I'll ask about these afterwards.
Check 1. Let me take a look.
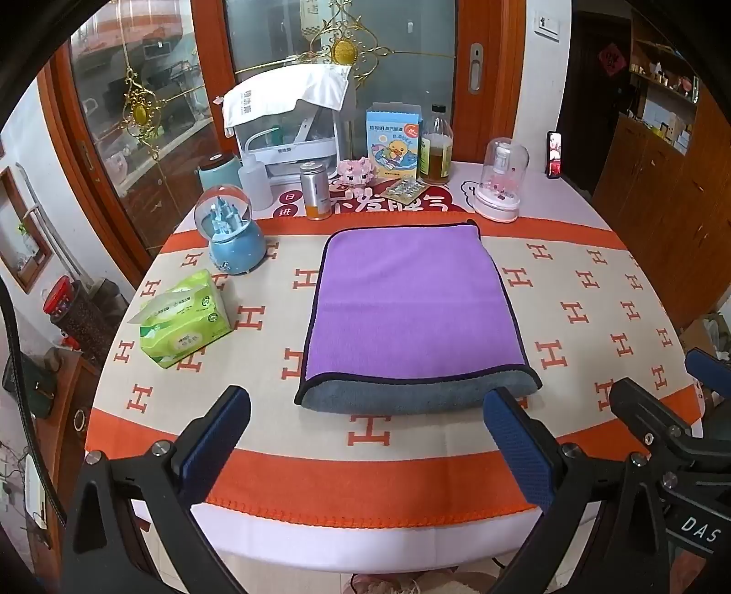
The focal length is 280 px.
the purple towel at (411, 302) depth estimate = 40.2 cm
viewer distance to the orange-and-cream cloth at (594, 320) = 36.7 cm
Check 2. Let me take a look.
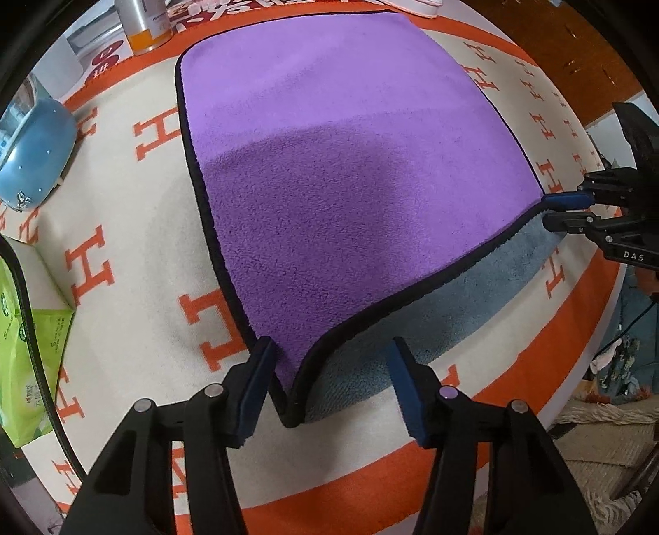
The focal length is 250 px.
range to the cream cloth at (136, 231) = 12.4 cm
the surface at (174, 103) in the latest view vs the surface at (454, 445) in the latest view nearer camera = the surface at (454, 445) in the latest view
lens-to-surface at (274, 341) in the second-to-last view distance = 37.6 cm
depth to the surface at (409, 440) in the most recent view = 13.5 cm
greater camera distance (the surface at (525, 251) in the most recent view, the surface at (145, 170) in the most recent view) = the surface at (525, 251) in the most recent view
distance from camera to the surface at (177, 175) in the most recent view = 13.2 cm
